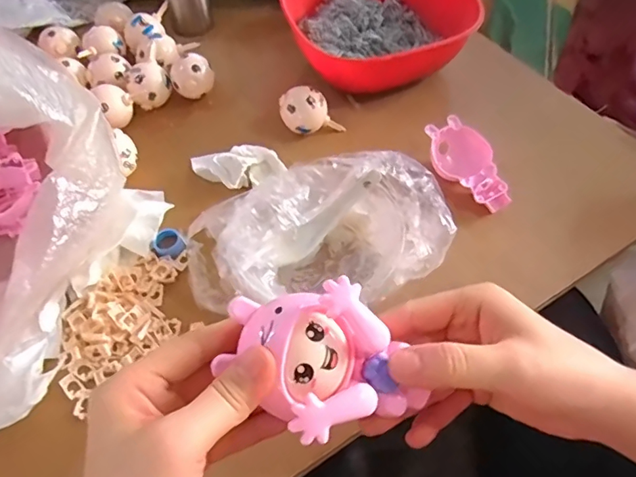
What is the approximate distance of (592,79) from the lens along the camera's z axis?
79.3cm

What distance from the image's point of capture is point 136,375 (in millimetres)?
222

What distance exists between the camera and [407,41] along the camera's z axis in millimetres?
577

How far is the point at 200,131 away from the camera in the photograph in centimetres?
54.8

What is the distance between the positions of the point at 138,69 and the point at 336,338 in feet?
1.46

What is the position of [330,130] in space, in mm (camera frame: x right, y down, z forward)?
(14, -118, 538)

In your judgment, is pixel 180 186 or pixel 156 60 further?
pixel 156 60

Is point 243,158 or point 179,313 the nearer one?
point 179,313

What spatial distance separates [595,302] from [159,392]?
65.2 centimetres

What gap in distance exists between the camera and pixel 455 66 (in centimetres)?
63.7

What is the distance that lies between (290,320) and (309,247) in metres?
0.22

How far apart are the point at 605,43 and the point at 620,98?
117mm

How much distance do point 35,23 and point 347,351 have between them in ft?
2.10

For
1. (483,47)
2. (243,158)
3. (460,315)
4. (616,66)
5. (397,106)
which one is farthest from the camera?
(616,66)

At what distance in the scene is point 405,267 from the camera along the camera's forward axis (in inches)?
15.88

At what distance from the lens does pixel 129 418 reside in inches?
8.14

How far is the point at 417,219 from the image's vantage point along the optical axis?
0.41 metres

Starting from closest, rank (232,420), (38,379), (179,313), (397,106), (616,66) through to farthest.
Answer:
(232,420)
(38,379)
(179,313)
(397,106)
(616,66)

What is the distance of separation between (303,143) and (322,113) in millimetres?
38

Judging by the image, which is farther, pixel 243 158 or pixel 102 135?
pixel 243 158

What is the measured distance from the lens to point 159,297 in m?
0.43

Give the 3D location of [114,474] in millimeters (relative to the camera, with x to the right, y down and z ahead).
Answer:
(-78, 90, 188)

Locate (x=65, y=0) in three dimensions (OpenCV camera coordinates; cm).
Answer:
(-35.1, -33.1, 68.4)
